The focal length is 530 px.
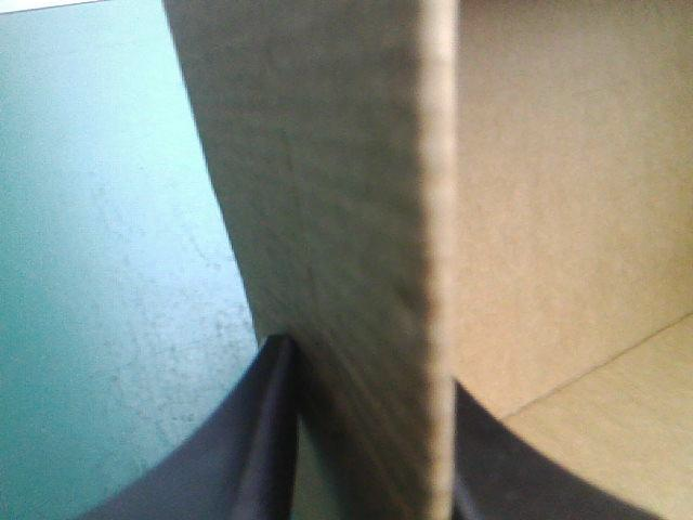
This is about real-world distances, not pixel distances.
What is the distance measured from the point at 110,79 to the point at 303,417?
0.388 metres

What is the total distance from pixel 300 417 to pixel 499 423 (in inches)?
1.94

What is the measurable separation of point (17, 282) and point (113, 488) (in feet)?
0.469

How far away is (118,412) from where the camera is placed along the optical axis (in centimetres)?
33.1

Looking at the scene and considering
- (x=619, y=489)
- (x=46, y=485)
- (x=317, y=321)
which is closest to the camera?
(x=317, y=321)

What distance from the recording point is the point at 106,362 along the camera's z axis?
340 mm

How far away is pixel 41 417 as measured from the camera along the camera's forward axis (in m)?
0.320

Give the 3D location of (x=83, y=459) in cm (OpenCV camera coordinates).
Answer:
(-15.1, 13.3, 31.7)

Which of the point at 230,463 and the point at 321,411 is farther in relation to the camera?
the point at 321,411

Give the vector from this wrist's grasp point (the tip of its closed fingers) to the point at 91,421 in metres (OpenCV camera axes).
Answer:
(-0.153, 0.082, 0.205)

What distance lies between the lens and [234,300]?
37.4 centimetres

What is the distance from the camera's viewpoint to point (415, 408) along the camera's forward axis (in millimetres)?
63

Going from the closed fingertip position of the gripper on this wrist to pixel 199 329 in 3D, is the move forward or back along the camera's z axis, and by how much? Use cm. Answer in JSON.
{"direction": "forward", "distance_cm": 24.1}

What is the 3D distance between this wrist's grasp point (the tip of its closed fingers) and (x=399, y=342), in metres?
0.060

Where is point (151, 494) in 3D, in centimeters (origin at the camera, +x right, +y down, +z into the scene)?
(-2.2, 3.0, 6.3)

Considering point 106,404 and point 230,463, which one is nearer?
point 230,463

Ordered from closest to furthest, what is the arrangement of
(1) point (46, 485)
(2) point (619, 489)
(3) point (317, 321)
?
(3) point (317, 321) < (2) point (619, 489) < (1) point (46, 485)

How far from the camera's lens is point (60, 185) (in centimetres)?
38.1

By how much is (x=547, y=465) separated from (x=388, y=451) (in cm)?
2.1

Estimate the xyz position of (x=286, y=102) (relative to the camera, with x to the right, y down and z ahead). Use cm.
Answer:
(-0.8, -1.9, 7.6)

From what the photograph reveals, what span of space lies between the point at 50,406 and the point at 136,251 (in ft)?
0.356

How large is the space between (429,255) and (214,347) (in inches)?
12.93

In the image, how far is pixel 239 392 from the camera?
0.090 metres

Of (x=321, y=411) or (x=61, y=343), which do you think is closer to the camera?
(x=321, y=411)

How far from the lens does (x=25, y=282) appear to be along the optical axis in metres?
0.349

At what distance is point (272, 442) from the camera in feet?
0.254

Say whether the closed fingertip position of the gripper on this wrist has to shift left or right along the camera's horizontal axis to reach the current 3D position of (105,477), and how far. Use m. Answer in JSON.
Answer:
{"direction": "left", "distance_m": 0.140}
